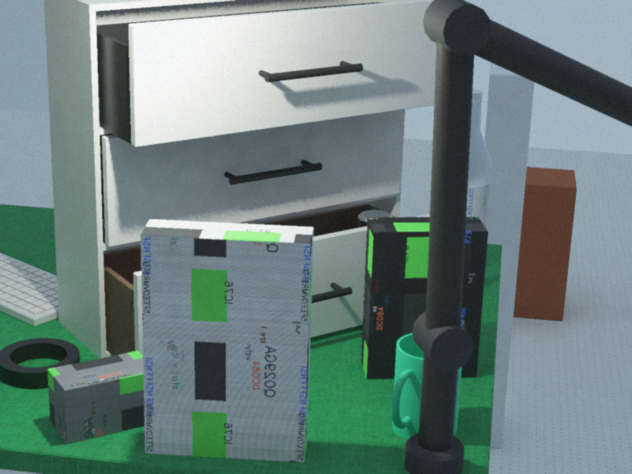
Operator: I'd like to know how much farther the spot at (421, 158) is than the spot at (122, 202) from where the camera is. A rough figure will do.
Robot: 4.4 metres.
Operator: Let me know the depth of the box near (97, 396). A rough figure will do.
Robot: 1.5 metres.
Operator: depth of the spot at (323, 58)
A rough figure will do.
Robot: 1.6 metres.
